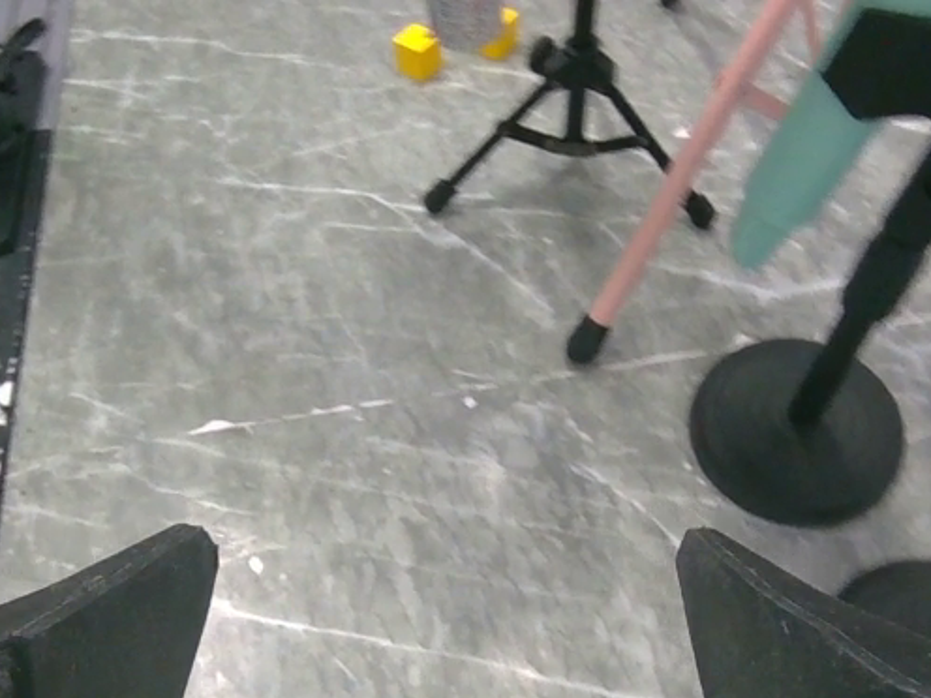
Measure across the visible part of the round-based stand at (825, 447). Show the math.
Physical span ≈ 10.6 cm
Edges: (698, 389), (895, 479)
Span in pixels = √((895 - 698)² + (479 - 389)²) = 217 px
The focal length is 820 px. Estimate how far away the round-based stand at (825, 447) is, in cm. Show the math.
Distance = focal length · physical span / span in pixels = 820 · 10.6 / 217 = 40.1 cm
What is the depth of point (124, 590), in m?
0.116
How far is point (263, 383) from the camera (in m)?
0.462
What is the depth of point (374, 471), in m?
0.432
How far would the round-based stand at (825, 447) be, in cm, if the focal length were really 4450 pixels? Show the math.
Distance = focal length · physical span / span in pixels = 4450 · 10.6 / 217 = 217.4 cm
